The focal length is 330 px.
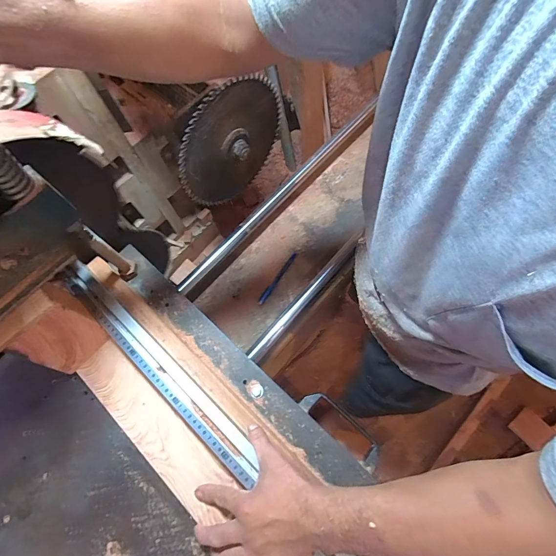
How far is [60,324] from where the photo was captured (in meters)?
0.461

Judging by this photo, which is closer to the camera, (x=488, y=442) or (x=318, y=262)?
(x=318, y=262)

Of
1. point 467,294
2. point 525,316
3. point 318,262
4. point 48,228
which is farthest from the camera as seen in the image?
point 318,262

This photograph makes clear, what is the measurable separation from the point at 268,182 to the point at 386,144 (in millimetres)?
1288

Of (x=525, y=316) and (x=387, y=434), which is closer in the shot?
(x=525, y=316)

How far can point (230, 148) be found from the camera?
711 millimetres

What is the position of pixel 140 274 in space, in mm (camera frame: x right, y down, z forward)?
(-240, -6, 576)

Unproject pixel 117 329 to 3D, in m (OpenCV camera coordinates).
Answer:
(-0.248, 0.079, 0.506)

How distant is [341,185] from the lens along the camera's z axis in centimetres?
78.4

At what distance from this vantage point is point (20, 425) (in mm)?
504

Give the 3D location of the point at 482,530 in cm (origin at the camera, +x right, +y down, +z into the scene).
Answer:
(17.3, 21.3, 27.7)

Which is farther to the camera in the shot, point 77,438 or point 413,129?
point 77,438

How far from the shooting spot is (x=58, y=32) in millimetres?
255

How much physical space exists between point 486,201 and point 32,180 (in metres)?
0.438

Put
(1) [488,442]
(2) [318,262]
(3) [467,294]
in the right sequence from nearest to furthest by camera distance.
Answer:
(3) [467,294], (2) [318,262], (1) [488,442]

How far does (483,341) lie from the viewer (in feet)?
1.014

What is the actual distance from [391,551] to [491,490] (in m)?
0.113

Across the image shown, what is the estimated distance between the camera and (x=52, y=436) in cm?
49.5

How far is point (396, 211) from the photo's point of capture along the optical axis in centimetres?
33.4

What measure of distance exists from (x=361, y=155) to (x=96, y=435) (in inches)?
31.31

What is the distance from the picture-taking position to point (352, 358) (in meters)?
1.342

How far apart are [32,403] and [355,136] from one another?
33.60 inches
